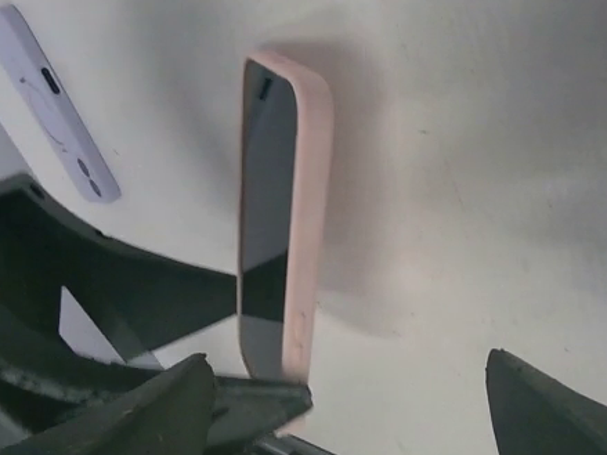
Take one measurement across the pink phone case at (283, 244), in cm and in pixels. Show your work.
Real span ~ 11.8 cm
Endpoints: (279, 378), (289, 59)
Span in pixels = sqrt((289 - 279)**2 + (378 - 59)**2) = 319 px
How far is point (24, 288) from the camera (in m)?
0.205
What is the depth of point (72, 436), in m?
0.088
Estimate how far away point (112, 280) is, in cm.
24.6
